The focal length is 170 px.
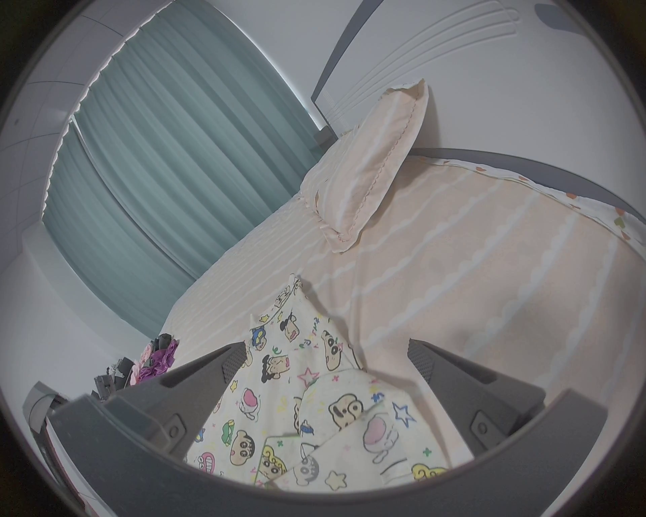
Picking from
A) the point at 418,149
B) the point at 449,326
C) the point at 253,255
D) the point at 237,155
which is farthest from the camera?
the point at 237,155

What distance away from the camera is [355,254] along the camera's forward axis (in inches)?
13.07

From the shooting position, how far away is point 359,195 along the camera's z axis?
0.364 metres

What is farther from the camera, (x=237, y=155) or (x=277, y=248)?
(x=237, y=155)

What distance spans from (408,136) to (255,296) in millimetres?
538

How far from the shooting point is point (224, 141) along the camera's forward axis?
42.22 inches

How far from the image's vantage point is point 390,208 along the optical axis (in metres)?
0.360

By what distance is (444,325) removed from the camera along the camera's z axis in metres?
0.157

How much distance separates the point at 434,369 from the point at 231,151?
157.3 cm

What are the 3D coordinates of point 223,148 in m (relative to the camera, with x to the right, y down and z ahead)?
(-0.767, -0.855, 1.092)

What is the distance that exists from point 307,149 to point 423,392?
1594 millimetres

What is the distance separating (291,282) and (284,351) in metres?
0.141

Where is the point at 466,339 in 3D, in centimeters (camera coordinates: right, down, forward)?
(14.4, 8.1, 13.3)

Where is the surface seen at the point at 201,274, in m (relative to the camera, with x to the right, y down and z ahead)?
(-1.204, 0.150, 1.513)

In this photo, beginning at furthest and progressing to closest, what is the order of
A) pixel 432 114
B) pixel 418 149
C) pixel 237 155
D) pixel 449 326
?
pixel 237 155, pixel 418 149, pixel 432 114, pixel 449 326

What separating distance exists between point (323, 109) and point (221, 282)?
107.1 cm

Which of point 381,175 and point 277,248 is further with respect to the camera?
point 277,248

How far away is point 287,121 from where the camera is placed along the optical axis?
114.7 cm

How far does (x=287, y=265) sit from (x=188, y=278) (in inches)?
64.72

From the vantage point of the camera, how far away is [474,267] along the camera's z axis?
0.174m

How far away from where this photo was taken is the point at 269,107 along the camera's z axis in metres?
1.054

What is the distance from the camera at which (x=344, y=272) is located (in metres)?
0.312

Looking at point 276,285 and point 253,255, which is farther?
point 253,255
